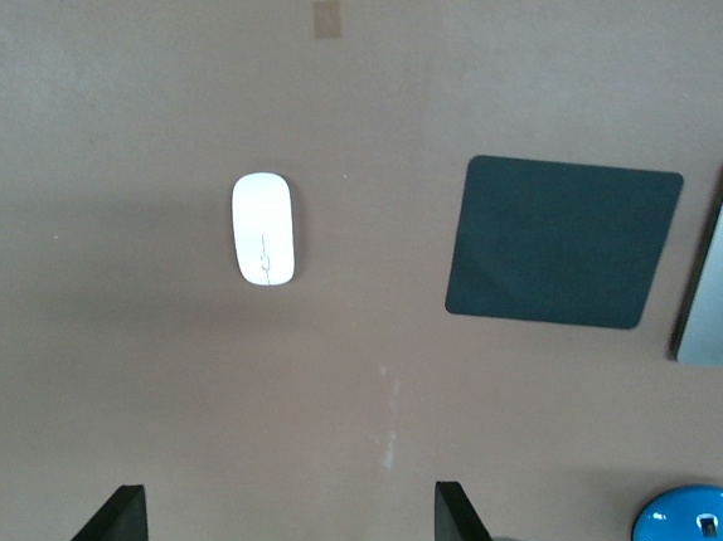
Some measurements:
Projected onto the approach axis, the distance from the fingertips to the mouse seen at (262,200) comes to 0.32 meters.
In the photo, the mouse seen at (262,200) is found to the left of the gripper.
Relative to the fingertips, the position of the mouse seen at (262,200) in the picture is higher.
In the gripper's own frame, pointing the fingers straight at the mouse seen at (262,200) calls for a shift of 0.05 meters to the left and 0.14 meters up.
